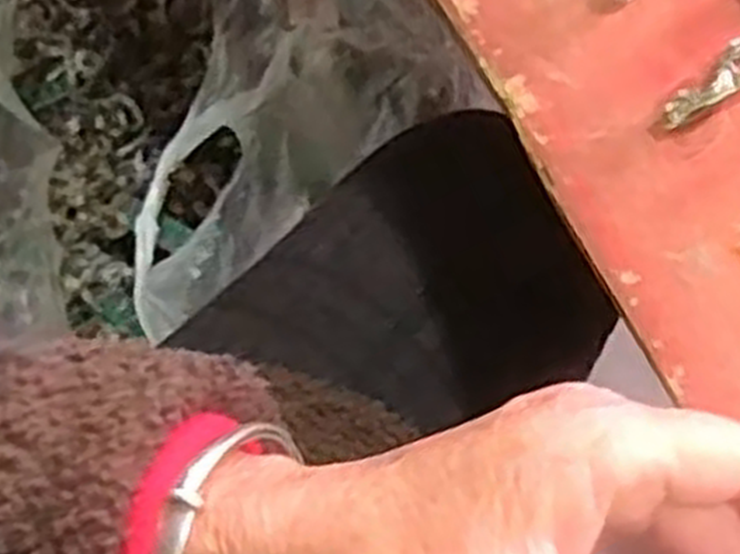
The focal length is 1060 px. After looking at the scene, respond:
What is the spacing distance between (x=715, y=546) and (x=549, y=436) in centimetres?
5.1

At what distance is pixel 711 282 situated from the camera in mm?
307

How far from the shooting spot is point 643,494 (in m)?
0.23

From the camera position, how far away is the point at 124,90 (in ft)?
2.77

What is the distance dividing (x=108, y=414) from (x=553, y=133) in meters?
0.16

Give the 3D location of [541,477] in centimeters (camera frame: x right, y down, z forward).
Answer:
(3.6, 4.2, 21.7)

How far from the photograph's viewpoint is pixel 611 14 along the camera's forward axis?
13.57 inches

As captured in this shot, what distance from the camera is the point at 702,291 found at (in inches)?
12.07

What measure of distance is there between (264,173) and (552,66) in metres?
0.31

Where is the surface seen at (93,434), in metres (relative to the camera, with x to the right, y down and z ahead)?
(-0.060, 0.035, 0.249)

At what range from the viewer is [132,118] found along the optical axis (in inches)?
32.88

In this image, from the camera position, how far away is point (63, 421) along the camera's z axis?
0.838ft

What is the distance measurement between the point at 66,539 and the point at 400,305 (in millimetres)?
221

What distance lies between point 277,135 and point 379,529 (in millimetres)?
433

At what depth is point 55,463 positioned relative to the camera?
0.25 meters

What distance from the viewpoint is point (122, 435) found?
0.810 ft

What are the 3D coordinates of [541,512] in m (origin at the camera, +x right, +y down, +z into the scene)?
(0.036, 0.050, 0.218)
